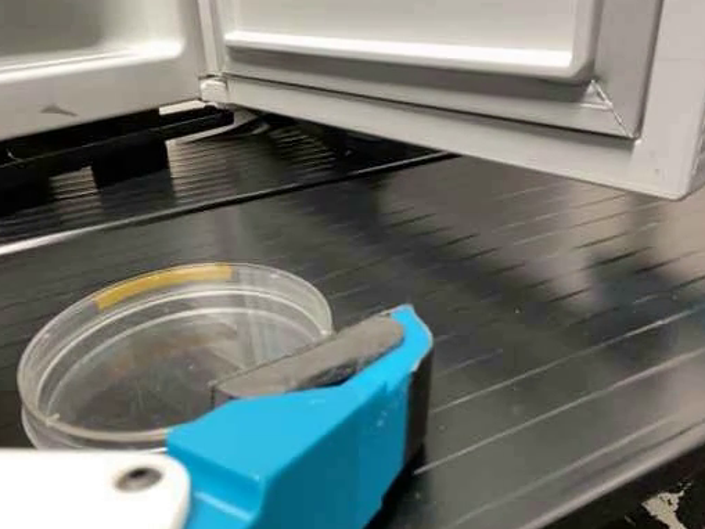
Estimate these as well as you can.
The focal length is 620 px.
Operator: Which would the camera see as farther away: point column 11, row 396 or point column 373, row 255?
Robot: Point column 373, row 255
Operator: Which would the camera see as farther away: point column 247, row 11 or point column 460, row 85?
Robot: Point column 247, row 11
Operator: Which would the camera see as farther away: point column 337, row 40 or point column 466, row 64?
Robot: Point column 337, row 40
Operator: Tell me the distance between point column 337, row 40 and point column 585, row 92.
Robot: Approximately 141mm
Operator: What's the camera depth reading for point column 585, row 92?
Robot: Approximately 230mm
Operator: How far is point column 247, row 11 located from point column 460, row 85?
Robot: Approximately 175mm
